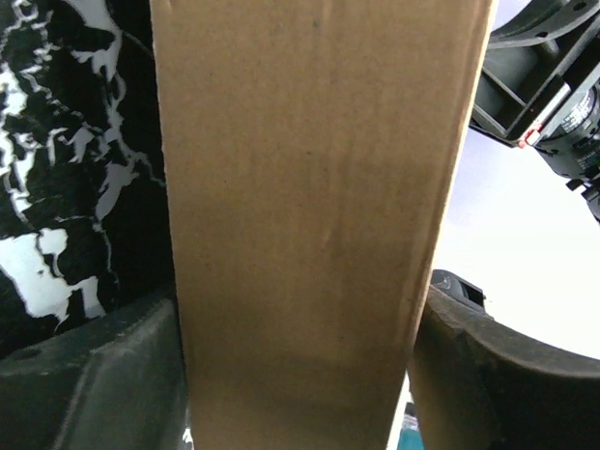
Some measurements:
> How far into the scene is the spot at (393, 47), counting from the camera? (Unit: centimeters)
7.1
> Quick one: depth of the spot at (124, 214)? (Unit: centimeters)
12.5
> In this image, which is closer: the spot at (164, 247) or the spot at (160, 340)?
spot at (160, 340)
